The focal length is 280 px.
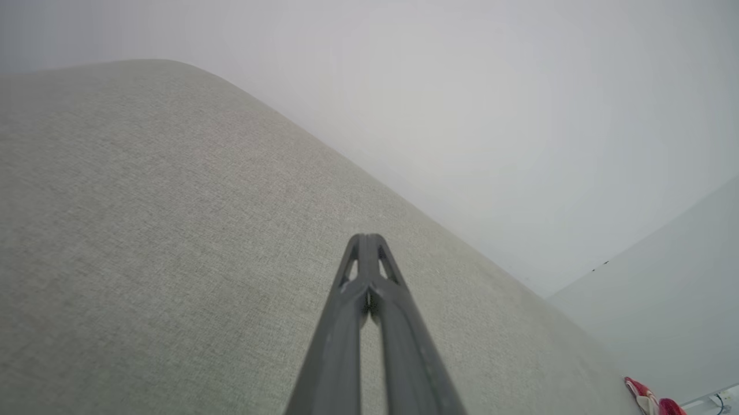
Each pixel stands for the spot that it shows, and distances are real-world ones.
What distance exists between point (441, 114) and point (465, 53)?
11.7cm

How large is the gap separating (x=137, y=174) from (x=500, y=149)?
0.605 m

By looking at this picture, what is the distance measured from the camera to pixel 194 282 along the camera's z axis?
17.9cm

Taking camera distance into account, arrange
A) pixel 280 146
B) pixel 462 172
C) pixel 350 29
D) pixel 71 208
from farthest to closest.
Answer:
pixel 462 172, pixel 350 29, pixel 280 146, pixel 71 208

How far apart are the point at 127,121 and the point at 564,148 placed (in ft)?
2.353

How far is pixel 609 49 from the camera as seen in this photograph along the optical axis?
48.3 cm

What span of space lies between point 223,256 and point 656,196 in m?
0.877

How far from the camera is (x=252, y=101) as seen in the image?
1.419ft

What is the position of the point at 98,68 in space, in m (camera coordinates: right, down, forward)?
(-0.287, -0.139, 0.293)

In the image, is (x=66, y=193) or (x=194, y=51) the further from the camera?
(x=194, y=51)

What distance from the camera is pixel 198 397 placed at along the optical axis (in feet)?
0.473

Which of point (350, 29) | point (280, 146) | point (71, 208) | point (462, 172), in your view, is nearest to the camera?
point (71, 208)

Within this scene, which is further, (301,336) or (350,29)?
(350,29)

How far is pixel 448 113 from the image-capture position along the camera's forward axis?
0.571m

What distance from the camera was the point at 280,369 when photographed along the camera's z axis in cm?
17.3

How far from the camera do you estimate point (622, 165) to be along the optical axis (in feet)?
1.953

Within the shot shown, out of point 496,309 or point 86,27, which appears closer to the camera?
point 496,309

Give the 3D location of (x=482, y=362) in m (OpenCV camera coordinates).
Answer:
(0.114, 0.162, 0.275)

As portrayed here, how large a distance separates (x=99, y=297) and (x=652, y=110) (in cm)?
83.2

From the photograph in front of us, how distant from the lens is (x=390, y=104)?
22.51 inches

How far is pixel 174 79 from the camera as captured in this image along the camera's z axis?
0.354 meters

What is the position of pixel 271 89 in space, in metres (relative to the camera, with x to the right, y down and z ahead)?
(-0.192, -0.219, 0.574)

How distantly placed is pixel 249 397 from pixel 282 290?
6.9cm
